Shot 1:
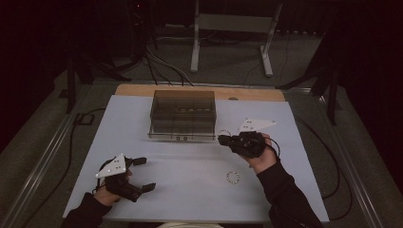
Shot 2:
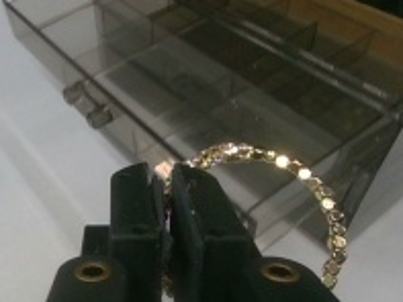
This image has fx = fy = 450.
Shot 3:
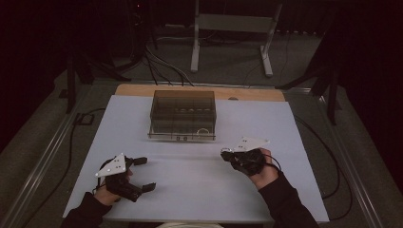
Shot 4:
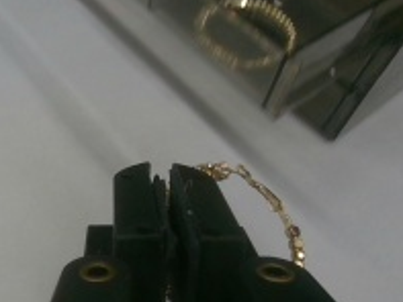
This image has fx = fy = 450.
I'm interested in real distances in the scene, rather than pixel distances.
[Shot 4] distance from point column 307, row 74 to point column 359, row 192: 4.0 inches
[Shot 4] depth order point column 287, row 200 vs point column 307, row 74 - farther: point column 287, row 200
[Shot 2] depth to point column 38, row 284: 9.6 inches
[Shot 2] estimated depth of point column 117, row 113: 8.6 inches
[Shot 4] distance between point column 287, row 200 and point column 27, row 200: 5.3 inches
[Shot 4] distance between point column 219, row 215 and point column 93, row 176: 6.3 inches
